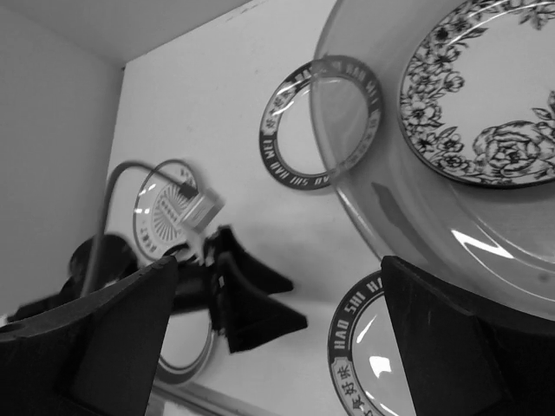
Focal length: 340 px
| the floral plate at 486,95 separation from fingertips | 32 centimetres |
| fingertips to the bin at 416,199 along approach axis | 19 centimetres |
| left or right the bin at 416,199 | right |
